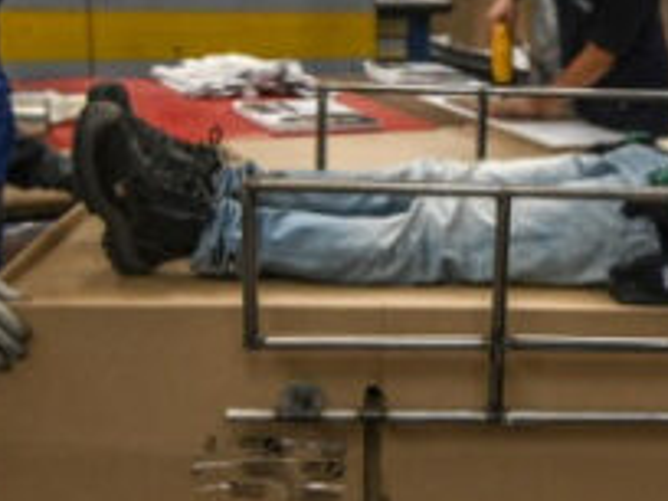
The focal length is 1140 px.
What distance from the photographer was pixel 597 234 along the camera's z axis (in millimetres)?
1906

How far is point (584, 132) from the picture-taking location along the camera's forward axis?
335 centimetres

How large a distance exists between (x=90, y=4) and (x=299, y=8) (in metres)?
1.29

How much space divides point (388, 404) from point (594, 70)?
2.10 m

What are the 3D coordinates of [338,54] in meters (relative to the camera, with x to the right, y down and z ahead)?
(0.05, -1.28, 7.39)

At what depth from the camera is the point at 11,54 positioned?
679cm

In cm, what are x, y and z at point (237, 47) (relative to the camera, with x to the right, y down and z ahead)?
(-58, -128, 721)

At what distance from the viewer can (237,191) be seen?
6.38ft

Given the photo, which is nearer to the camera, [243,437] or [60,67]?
[243,437]

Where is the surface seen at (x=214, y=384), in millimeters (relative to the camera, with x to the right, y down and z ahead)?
(-170, 198, 1792)

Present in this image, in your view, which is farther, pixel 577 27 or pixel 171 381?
pixel 577 27

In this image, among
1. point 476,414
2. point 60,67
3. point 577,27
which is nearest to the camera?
point 476,414

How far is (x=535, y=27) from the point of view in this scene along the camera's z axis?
4.36 m

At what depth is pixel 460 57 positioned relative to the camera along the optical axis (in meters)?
7.60

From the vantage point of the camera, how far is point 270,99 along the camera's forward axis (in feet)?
13.8

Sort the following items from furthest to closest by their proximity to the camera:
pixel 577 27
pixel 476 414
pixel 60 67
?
1. pixel 60 67
2. pixel 577 27
3. pixel 476 414

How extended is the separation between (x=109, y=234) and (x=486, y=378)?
0.65 m

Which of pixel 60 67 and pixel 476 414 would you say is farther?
pixel 60 67

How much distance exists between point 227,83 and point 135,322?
264cm

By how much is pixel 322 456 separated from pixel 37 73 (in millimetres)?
5493

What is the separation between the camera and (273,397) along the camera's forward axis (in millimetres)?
1791

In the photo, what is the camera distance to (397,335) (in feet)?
5.76

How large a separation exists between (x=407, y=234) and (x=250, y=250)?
353 millimetres
